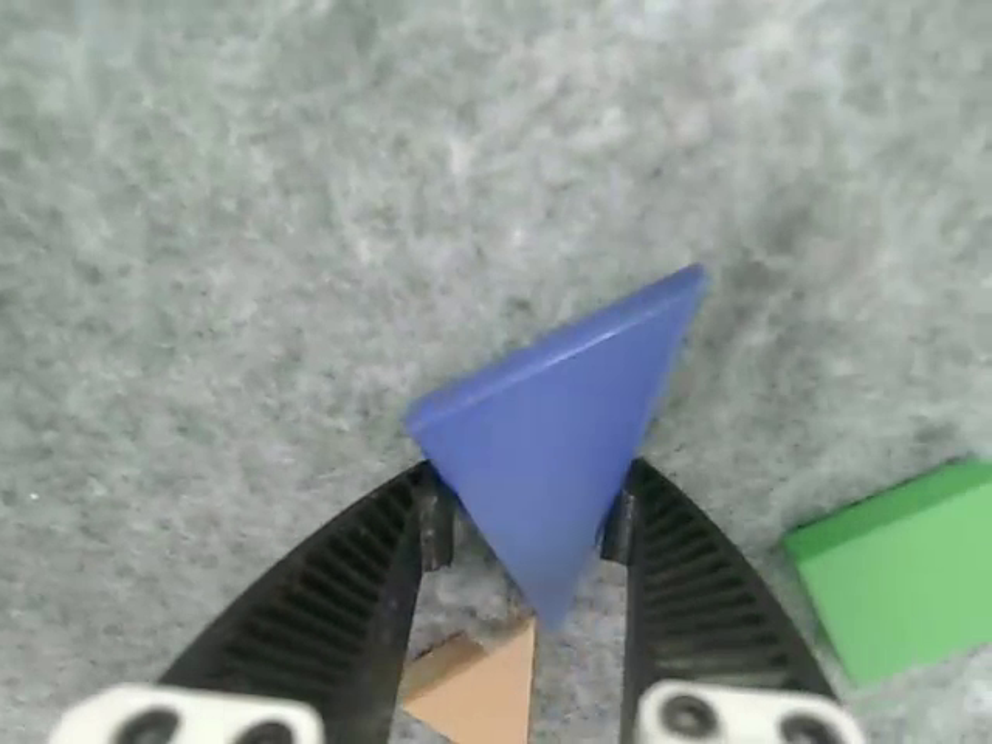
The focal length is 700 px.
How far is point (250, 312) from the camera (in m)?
0.108
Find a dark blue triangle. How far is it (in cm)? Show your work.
Position in the image: (551, 427)
Opposite edges: (469, 376), (636, 450)
Span in pixels = sqrt((636 - 469)^2 + (450 - 376)^2) = 183 px
Actual span ≈ 3.1 cm
Distance from the camera = focal length * actual span / span in pixels = 700 * 3.1 / 183 = 11.9 cm
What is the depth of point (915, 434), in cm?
11.7
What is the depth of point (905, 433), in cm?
11.7
